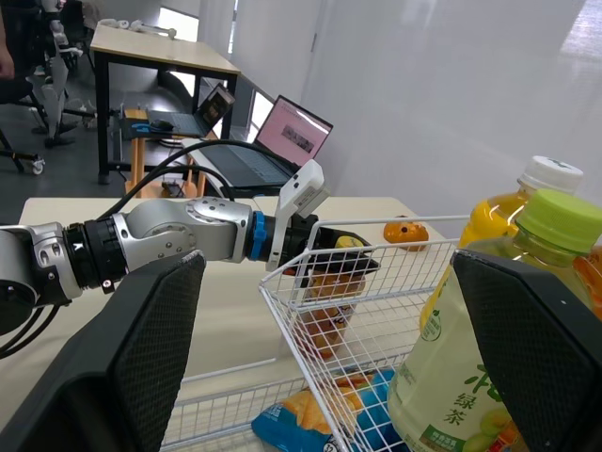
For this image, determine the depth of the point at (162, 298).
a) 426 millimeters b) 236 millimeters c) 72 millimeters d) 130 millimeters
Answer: c
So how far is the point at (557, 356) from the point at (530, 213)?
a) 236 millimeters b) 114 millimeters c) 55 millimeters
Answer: b
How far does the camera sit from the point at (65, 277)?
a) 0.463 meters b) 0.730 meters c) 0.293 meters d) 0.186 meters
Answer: c
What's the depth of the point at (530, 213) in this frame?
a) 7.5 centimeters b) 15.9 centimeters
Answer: b
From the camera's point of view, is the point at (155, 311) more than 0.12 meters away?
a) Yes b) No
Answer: b
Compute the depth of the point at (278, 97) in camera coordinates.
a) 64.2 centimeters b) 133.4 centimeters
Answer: b
